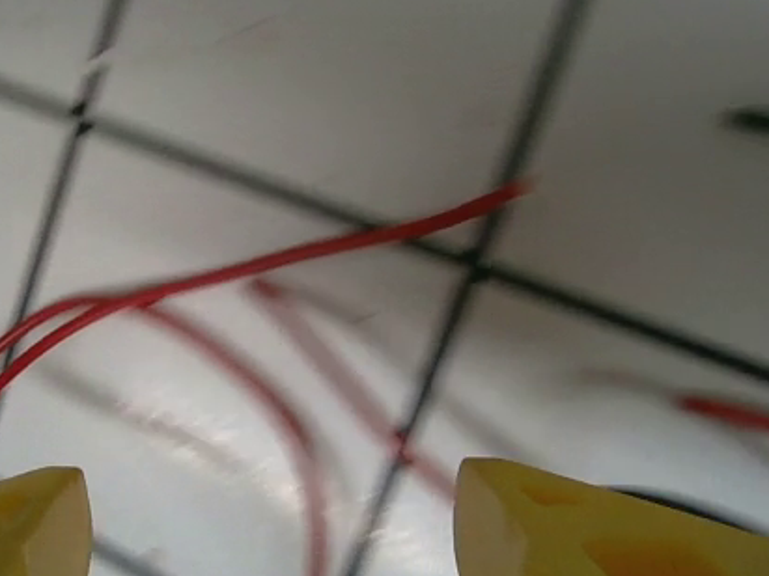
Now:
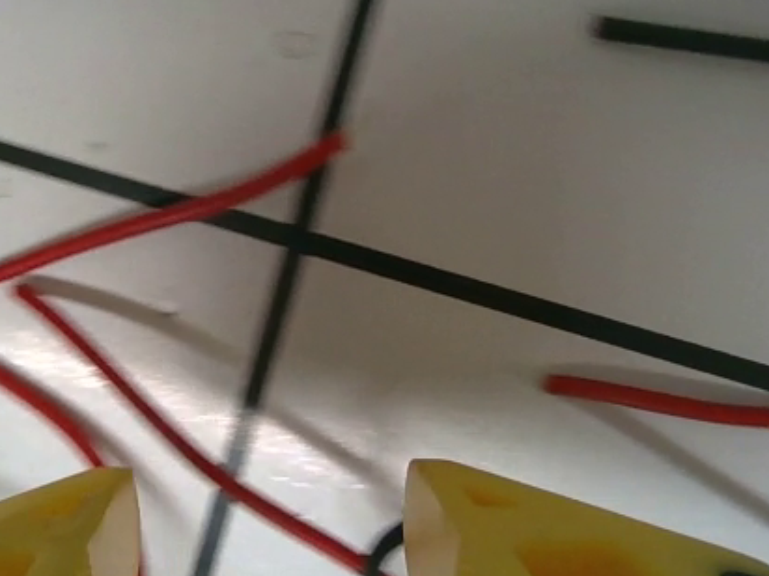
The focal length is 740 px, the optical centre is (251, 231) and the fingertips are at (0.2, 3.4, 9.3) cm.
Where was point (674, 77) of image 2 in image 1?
out of view
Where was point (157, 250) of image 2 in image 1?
[362, 264]
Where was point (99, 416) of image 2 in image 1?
[301, 394]
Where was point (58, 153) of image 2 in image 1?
[292, 185]
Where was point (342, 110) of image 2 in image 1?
[520, 167]
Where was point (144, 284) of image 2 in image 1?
[349, 290]
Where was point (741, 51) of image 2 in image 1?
out of view
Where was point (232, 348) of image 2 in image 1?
[415, 347]
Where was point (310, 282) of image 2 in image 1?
[484, 299]
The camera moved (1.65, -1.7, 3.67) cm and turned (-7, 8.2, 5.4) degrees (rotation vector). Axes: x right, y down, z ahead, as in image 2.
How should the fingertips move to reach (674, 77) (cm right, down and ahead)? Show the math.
Same point in image 1: out of view, so can't triangulate
Depth ≈ 10.8 cm
Right of the camera = (x - centre x) * depth / focal length = (674 - 251) * 10.8 / 740 = 6.2 cm
Down from the camera = (y - centre y) * depth / focal length = (77 - 231) * 10.8 / 740 = -2.2 cm
From the fingertips = (right, down, depth) - fingertips = (6.2, -2.2, 10.8) - (0.2, 3.4, 9.3) = (6.0, -5.6, 1.5) cm
Between the fingers? no
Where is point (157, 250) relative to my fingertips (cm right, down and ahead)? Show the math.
Same point in image 1: (362, 264)
Lens distortion: small
With the camera's turn undone = (362, 264) rotated by (7, -8.2, -5.4) degrees = (254, 168)
Shift in x = 254 - 157 = 97 px
Pixels from centre = 254 - 251 = 3 px
Depth = (focal length * move right - pixels from centre * move ahead) / shift = (740 * 1.65 - 3 * 3.67) / 97 = (1221 - 11.01) / 97 = 1209.99 / 97 = 12.5 cm
Right of the camera = (x - centre x) * depth / focal length = (157 - 251) * 12.5 / 740 = -1.6 cm
Down from the camera = (y - centre y) * depth / focal length = (250 - 231) * 12.5 / 740 = 0.3 cm
From the fingertips = (right, down, depth) - fingertips = (-1.6, 0.3, 12.5) - (0.2, 3.4, 9.3) = (-1.8, -3.1, 3.2) cm
Between the fingers? no
